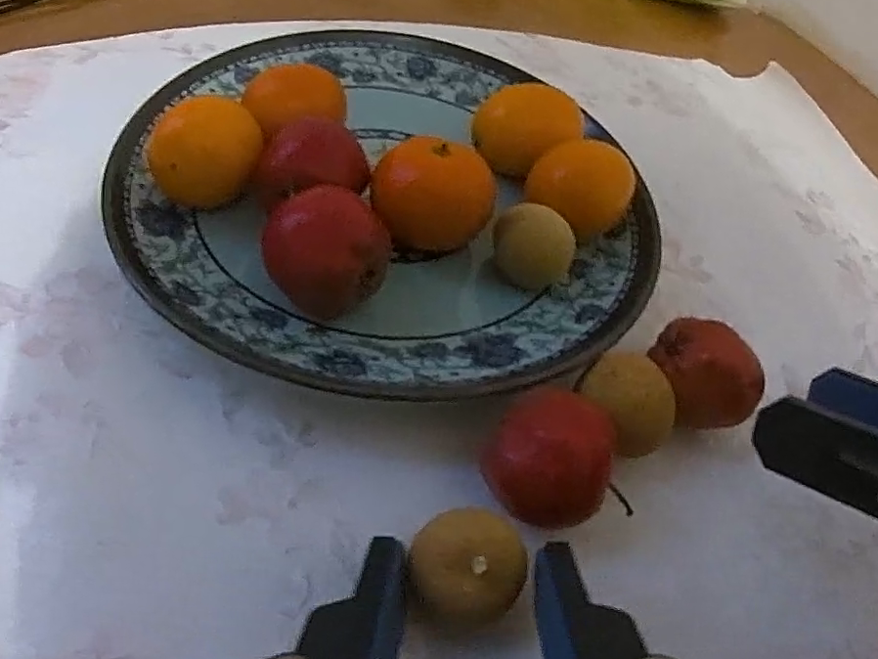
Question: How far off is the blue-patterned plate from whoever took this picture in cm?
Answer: 15.9 cm

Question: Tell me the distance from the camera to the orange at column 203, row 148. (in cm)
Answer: 14.1 cm

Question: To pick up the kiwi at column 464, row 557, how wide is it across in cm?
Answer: 2.3 cm

